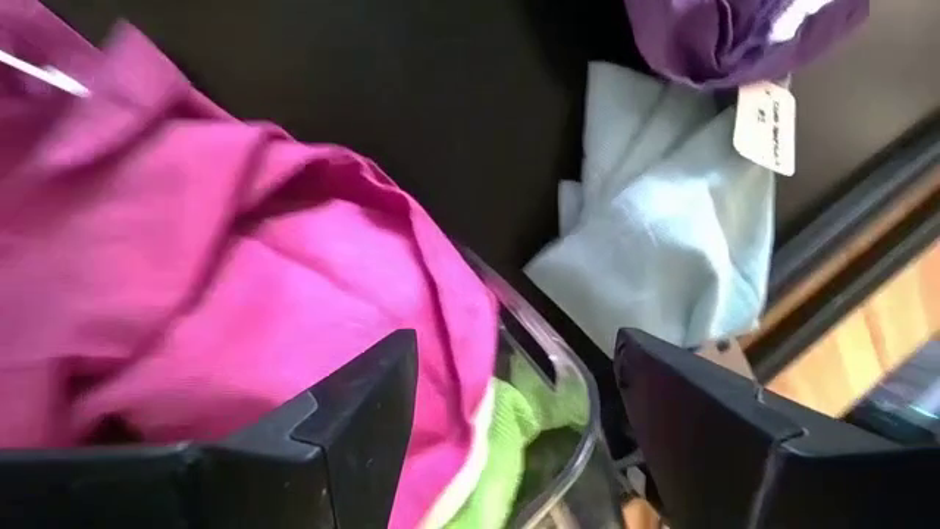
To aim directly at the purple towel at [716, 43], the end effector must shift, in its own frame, up.
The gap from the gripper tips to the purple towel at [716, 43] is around 18 cm.
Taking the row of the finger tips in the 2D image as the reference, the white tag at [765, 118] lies above it.
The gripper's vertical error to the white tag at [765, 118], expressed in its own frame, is 4 cm up.
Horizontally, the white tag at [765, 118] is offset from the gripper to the right.
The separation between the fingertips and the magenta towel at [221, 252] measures 12 cm.
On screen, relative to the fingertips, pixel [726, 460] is lower.
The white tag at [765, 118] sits 22 cm from the camera.
